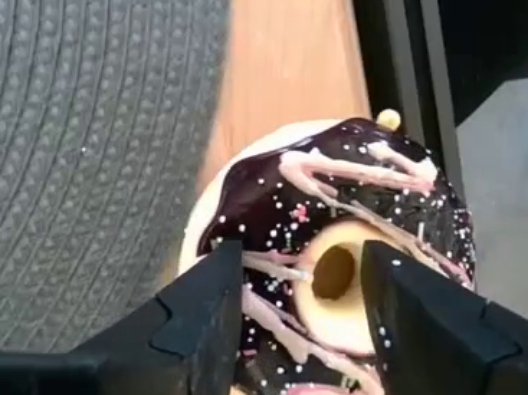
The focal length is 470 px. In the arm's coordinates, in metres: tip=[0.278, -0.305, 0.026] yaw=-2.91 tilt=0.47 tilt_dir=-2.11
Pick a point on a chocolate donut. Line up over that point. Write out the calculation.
Chocolate donut: pixel (358, 204)
Spot straight below the gripper: (289, 260)
Gap right in the picture: about 0.013 m
Gap up in the picture: about 0.014 m
Picture right, in the arm's axes = (cos(yaw), sin(yaw)) = (cos(-2.91), sin(-2.91)) = (-0.973, -0.230)
Picture up, in the arm's axes = (-sin(yaw), cos(yaw)) = (0.230, -0.973)
Move = gap right * picture right + gap up * picture up = 0.013 * (-0.973, -0.230) + 0.014 * (0.230, -0.973) = (-0.009, -0.017) m
New position = tip + move = (0.278, -0.305) + (-0.009, -0.017) = (0.269, -0.322) m
Distance to move = sqrt((-0.009)^2 + (-0.017)^2) = 0.019 m
Lined up before the move (within 0.02 m)? 0.019 < 0.02, so yes
